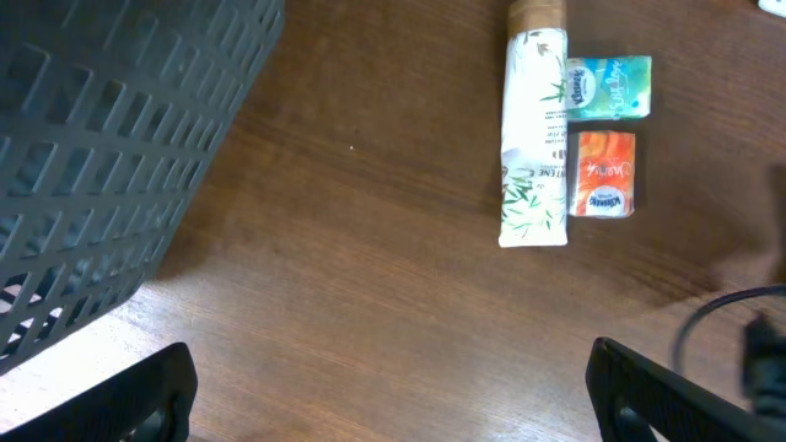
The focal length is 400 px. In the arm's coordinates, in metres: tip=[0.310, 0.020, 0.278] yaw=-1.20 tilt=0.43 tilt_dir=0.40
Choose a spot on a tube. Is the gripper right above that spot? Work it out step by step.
Tube: pixel (533, 108)
Going straight down, the gripper lands at: (397, 249)
Offset right in the image: about 0.112 m
Offset up in the image: about 0.124 m
Image right, in the arm's axes = (cos(yaw), sin(yaw)) = (cos(-1.20), sin(-1.20)) = (0.362, -0.932)
Image up, in the arm's axes = (-sin(yaw), cos(yaw)) = (0.932, 0.362)
Move = offset right * image right + offset up * image up = 0.112 * (0.362, -0.932) + 0.124 * (0.932, 0.362) = (0.156, -0.059) m
Goal = tip + move = (0.310, 0.020) + (0.156, -0.059) = (0.466, -0.039) m
Length of the move = sqrt(0.156^2 + (-0.059)^2) = 0.167 m
Lined up (within 0.02 m)? 0.167 >= 0.02, so no
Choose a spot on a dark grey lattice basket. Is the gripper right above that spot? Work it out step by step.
Dark grey lattice basket: pixel (129, 71)
Going straight down, the gripper lands at: (397, 249)
Offset right in the image: about -0.135 m
Offset up in the image: about 0.105 m
Image right, in the arm's axes = (cos(yaw), sin(yaw)) = (cos(-1.20), sin(-1.20)) = (0.362, -0.932)
Image up, in the arm's axes = (-sin(yaw), cos(yaw)) = (0.932, 0.362)
Move = offset right * image right + offset up * image up = -0.135 * (0.362, -0.932) + 0.105 * (0.932, 0.362) = (0.049, 0.164) m
Goal = tip + move = (0.310, 0.020) + (0.049, 0.164) = (0.359, 0.184) m
Length of the move = sqrt(0.049^2 + 0.164^2) = 0.171 m
Lined up (within 0.02 m)? 0.171 >= 0.02, so no
